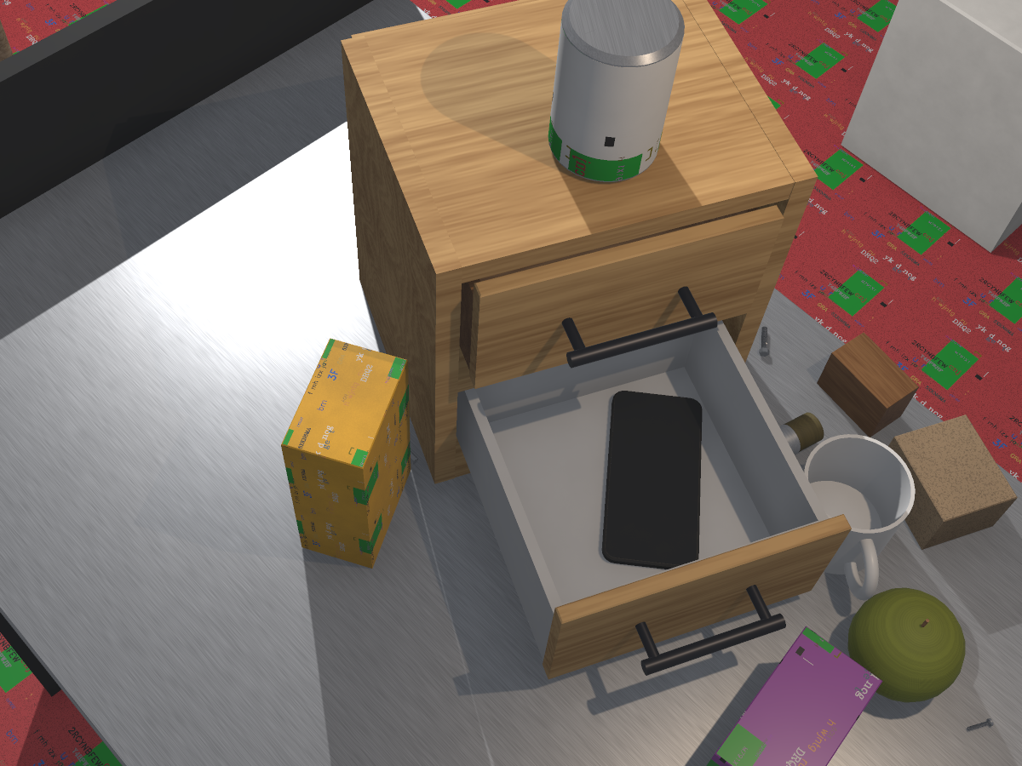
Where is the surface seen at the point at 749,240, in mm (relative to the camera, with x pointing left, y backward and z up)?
(-162, -856, 97)

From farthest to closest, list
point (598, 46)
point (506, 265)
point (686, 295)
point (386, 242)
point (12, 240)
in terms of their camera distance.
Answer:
1. point (12, 240)
2. point (386, 242)
3. point (686, 295)
4. point (506, 265)
5. point (598, 46)

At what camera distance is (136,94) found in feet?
3.80

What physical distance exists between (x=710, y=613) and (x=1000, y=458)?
1.38m

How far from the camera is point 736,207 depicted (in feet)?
2.75

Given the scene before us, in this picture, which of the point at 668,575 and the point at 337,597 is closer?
the point at 668,575

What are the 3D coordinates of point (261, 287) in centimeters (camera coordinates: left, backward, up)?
(22.0, -111.4, 8.4)

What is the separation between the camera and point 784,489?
37.01 inches

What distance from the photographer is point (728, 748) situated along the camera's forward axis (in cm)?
84.3

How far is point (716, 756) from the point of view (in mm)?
842

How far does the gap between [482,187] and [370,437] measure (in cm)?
18.3

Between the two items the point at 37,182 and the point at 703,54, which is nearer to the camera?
the point at 703,54

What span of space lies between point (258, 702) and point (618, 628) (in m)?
0.27

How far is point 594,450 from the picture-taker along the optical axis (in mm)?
1022

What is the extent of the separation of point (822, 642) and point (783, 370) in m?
0.29

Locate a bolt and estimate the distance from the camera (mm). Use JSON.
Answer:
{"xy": [764, 342], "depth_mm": 1104}

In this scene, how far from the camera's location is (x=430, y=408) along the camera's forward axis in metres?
0.94

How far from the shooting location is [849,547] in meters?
0.96
